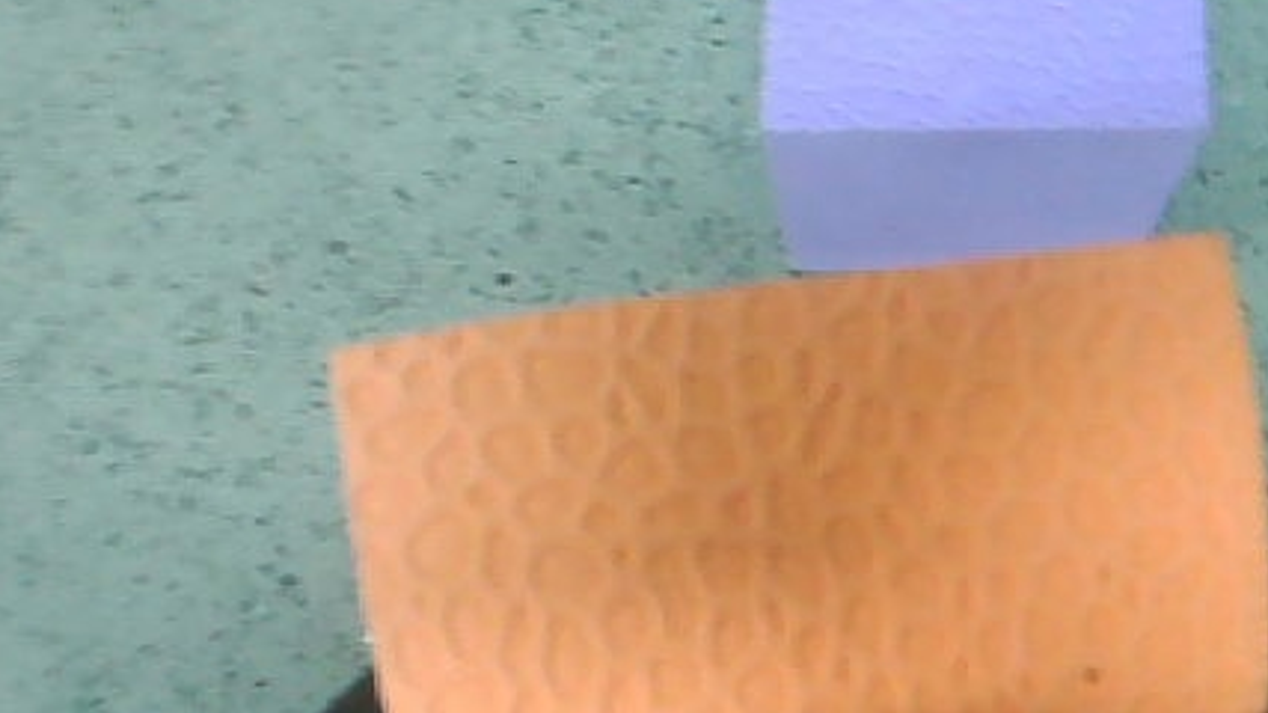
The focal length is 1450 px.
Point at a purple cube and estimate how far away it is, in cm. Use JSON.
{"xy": [987, 31], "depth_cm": 19.9}
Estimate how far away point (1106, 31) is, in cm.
19.8
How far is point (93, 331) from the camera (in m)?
0.26
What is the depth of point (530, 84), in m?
0.27
